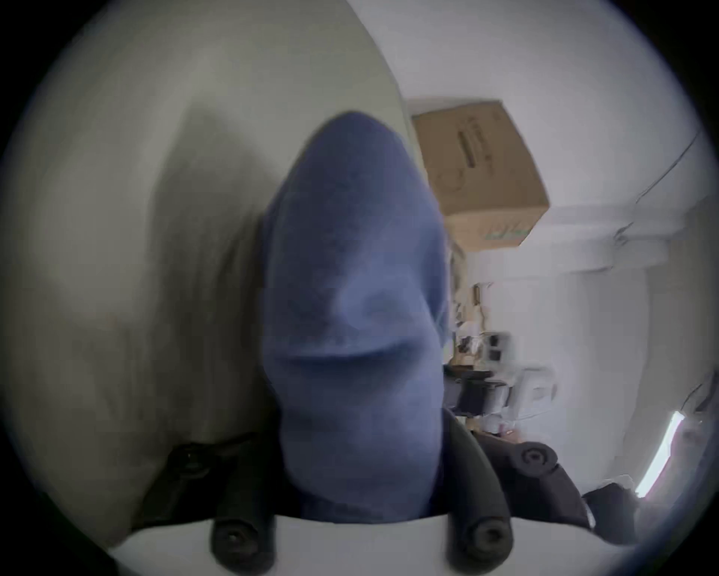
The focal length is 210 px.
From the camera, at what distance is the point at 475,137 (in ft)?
2.15

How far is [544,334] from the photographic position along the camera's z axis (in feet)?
4.99

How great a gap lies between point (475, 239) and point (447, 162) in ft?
1.39

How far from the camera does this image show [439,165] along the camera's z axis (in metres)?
0.73

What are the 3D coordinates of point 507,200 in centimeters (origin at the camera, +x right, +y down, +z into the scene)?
(53.5, -32.0, 60.5)

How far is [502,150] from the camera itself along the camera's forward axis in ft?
1.97

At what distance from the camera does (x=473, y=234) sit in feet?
2.90

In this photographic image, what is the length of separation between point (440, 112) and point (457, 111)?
8.3 cm

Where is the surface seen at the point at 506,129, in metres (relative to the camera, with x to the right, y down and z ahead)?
(0.614, -0.668, 0.584)

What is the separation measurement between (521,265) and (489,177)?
5.280 ft

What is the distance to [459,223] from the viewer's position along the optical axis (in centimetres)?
77.5

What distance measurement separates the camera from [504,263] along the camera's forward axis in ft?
6.01

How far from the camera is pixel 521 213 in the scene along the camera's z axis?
0.65m

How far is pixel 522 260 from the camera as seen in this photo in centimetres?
174.3

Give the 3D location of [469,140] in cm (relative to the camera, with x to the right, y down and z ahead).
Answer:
(45.8, -61.9, 66.9)
